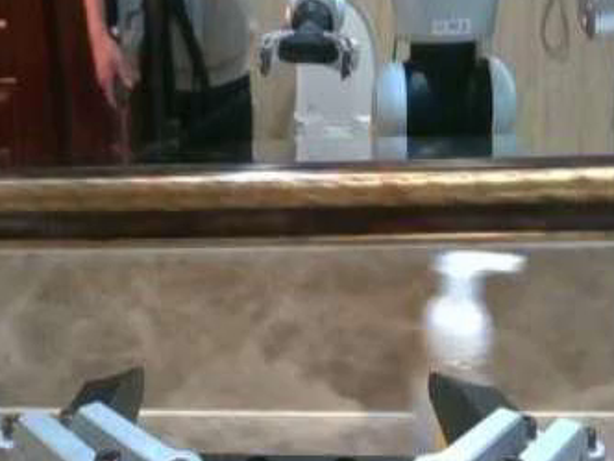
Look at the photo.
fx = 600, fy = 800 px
Query: How far away from the viewer does pixel column 185, row 89 sit in cm? Tell me briefly.
Result: Maybe 148.5 cm.
Query: I want the one farther from the camera, pixel column 254, row 373 or pixel column 106, row 141. Tell me briefly.
Result: Pixel column 106, row 141, I'd say.
Query: Compute the depth of pixel column 228, row 169 in camera coordinates. [cm] Tell me briefly.
Result: Estimated at 51.1 cm.
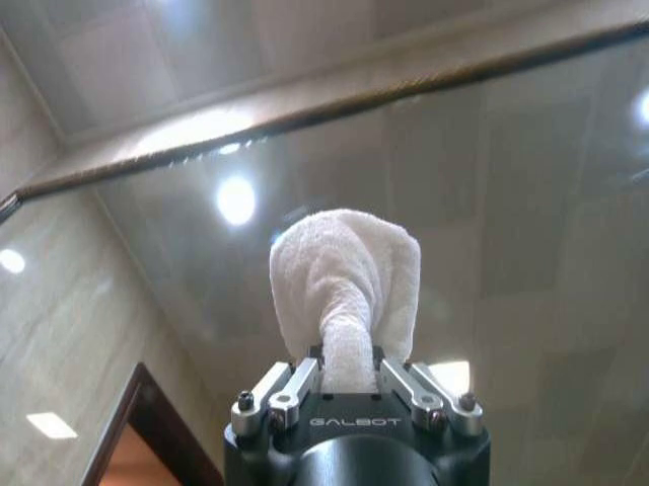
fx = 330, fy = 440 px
Query: How far away from the viewer does pixel column 621, row 334 sit in cm? Tell me briefly.
Result: Maybe 132.3 cm.
Query: I want the one farther from the camera, pixel column 80, row 414 or pixel column 579, row 358. Tell me briefly.
Result: Pixel column 579, row 358, I'd say.
Query: Compute the depth of pixel column 217, row 211 in camera coordinates. [cm] Tell me briefly.
Result: Estimated at 117.3 cm.
